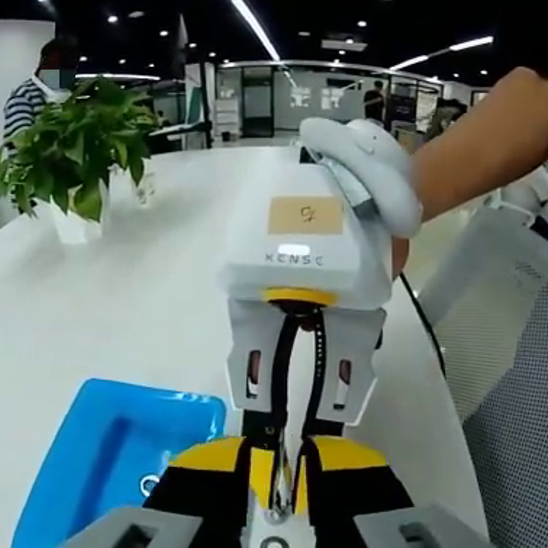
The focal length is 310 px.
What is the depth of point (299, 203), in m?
0.10
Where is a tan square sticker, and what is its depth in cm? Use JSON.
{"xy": [293, 215], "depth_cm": 10.1}
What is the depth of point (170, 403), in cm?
21.0
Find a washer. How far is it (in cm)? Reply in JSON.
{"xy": [267, 541], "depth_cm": 16.2}
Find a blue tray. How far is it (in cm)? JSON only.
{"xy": [122, 429], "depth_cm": 22.7}
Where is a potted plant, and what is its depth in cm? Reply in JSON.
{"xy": [58, 161], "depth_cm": 39.4}
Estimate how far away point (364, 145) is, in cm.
9.5
